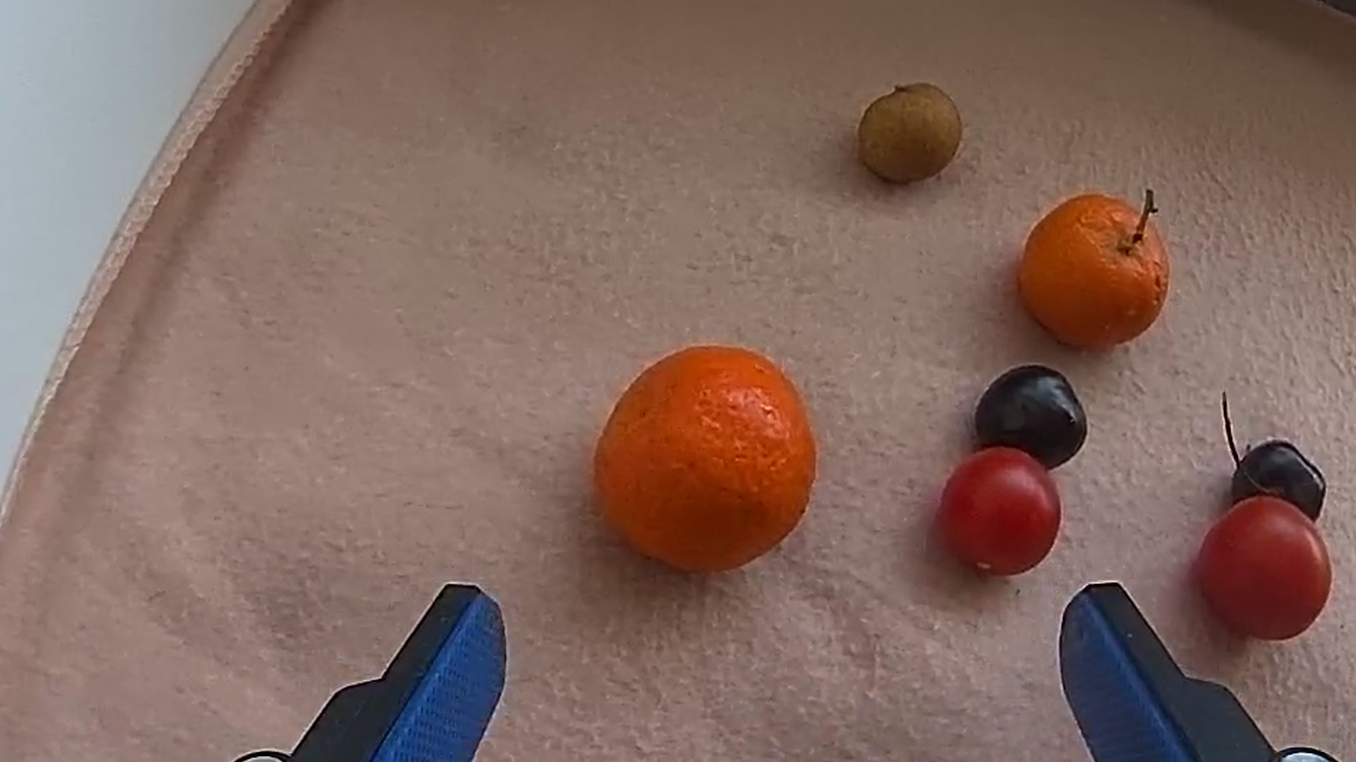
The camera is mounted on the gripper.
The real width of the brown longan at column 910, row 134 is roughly 2.7 cm.
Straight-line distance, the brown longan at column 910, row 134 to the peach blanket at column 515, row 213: 9.7 cm.
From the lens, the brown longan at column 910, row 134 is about 21.3 cm away.
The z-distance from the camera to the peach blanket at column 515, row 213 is 19.6 cm.
